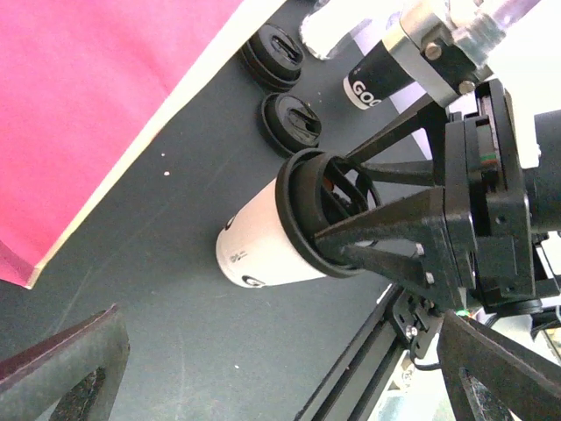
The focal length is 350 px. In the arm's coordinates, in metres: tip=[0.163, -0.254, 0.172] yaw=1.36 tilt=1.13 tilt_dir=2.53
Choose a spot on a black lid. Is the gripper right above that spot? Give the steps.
Black lid: at (293, 126)
Going straight down, the gripper lands at: (112, 374)
Gap right in the image ~ 0.120 m
Gap up in the image ~ 0.259 m
Image right, in the arm's axes = (cos(yaw), sin(yaw)) = (cos(1.36), sin(1.36)) = (0.209, 0.978)
Image up, in the arm's axes = (-sin(yaw), cos(yaw)) = (-0.978, 0.209)
Move = gap right * image right + gap up * image up = 0.120 * (0.209, 0.978) + 0.259 * (-0.978, 0.209) = (-0.228, 0.171) m
Goal = tip + move = (0.163, -0.254) + (-0.228, 0.171) = (-0.065, -0.083) m
Distance to move = sqrt((-0.228)**2 + 0.171**2) = 0.285 m
Lined up (within 0.02 m)? 0.285 >= 0.02, so no
